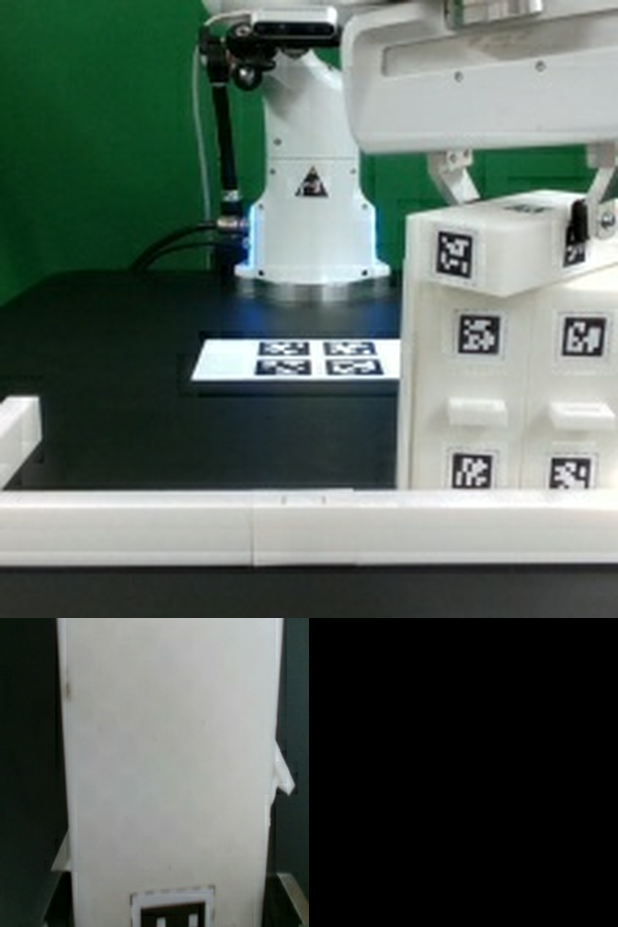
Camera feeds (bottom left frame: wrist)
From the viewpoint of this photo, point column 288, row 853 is 25.2 centimetres away.
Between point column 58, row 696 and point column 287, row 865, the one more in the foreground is point column 58, row 696.
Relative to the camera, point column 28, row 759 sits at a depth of 22.1 centimetres.
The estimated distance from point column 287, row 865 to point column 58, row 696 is 27.2 centimetres.
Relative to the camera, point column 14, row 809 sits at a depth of 22.6 centimetres.
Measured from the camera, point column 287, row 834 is 24.9 centimetres away.
